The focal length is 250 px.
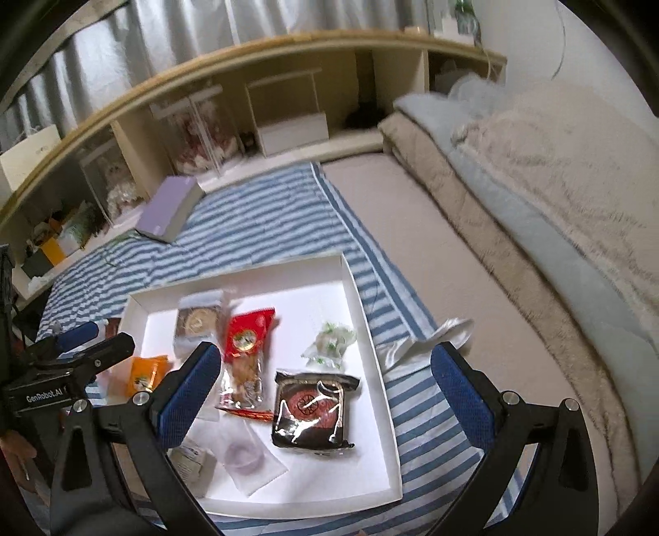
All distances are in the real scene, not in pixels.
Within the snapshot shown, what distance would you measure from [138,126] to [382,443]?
687mm

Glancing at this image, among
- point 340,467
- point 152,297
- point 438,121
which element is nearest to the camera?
point 340,467

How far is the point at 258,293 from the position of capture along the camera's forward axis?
32.4 cm

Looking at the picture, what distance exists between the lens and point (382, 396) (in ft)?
0.65

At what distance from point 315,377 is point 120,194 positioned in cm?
61.3

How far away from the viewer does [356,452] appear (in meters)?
0.20

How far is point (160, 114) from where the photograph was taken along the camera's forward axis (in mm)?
388

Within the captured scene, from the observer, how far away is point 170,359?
0.27 meters

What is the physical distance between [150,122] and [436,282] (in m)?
0.68

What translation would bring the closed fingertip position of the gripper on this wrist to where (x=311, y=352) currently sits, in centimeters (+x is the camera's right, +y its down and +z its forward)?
(-1.6, 5.2, 13.8)

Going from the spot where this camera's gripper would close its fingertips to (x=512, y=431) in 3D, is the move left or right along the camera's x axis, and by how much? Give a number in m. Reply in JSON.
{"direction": "right", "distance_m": 0.055}

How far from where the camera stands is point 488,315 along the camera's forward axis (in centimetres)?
28.6

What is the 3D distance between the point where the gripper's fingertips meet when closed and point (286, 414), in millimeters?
124

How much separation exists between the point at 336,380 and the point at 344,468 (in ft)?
0.30

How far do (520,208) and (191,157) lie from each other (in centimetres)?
65.5

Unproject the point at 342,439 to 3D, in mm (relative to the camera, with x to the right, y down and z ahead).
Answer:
(15, 143, 183)

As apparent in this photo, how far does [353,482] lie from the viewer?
17.8 centimetres

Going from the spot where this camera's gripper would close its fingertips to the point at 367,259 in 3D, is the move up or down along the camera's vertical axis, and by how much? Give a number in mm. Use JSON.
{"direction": "up", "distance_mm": 52}

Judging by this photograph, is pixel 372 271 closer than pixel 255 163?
Yes

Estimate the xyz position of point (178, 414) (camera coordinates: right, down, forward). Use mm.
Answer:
(-52, 51, 69)

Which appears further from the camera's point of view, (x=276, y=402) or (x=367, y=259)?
(x=367, y=259)

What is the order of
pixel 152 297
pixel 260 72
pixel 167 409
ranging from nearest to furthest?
1. pixel 167 409
2. pixel 152 297
3. pixel 260 72

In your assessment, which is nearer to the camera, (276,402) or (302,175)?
(276,402)

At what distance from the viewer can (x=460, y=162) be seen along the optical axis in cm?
34.5

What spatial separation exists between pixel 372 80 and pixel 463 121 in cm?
43.5

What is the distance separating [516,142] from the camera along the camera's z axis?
0.29 metres

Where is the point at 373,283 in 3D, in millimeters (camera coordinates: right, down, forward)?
(62, 16, 324)
